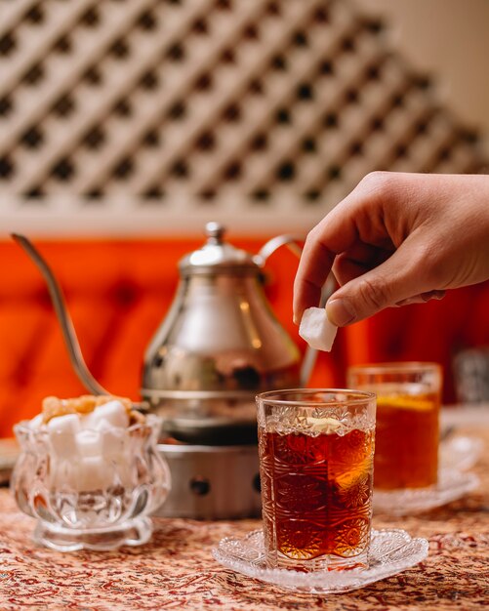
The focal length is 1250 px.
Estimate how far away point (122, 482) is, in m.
0.747
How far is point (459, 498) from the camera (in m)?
0.889
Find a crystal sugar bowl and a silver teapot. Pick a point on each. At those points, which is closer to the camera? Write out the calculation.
Crystal sugar bowl: pixel (91, 480), depth ≈ 73.6 cm
Silver teapot: pixel (206, 343), depth ≈ 86.0 cm
Compare the depths: 73.6 < 86.0
Closer to the camera: crystal sugar bowl
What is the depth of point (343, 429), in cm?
66.5
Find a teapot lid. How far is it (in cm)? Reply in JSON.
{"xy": [217, 256], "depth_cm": 88.7}
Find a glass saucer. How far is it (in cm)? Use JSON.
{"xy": [324, 582], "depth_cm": 62.6}
